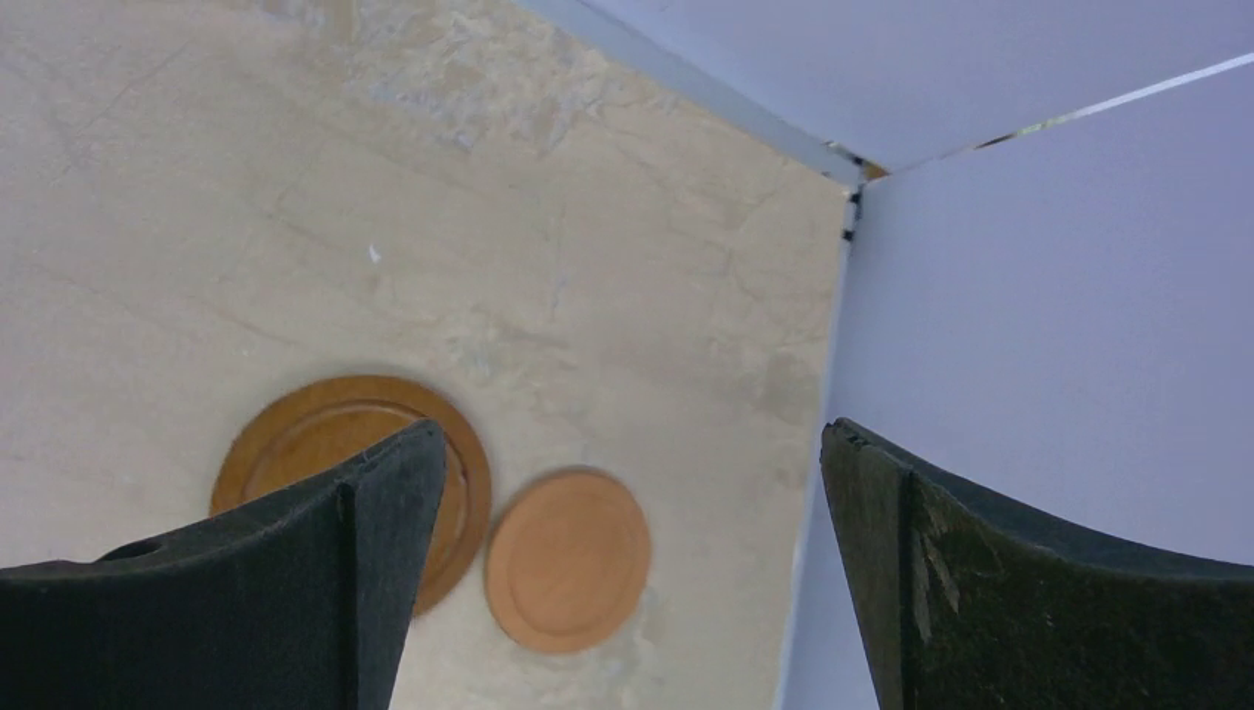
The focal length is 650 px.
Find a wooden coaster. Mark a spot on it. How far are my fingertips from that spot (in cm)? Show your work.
Where the fingertips would meet: pixel (632, 431), depth ~ 15.0 cm
Wooden coaster: pixel (568, 550), depth ~ 31.9 cm
Forward = object depth - fingertip depth = 31.9 - 15.0 = 16.9 cm
Right of the fingertips ~ -3.3 cm
Down from the fingertips ~ 7.7 cm
Distance = sqrt(forward**2 + right**2 + down**2) = sqrt(16.9**2 + (-3.3)**2 + 7.7**2) = 18.9 cm
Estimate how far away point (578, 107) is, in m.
0.335
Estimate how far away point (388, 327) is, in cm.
28.1
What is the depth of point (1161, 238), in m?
0.321
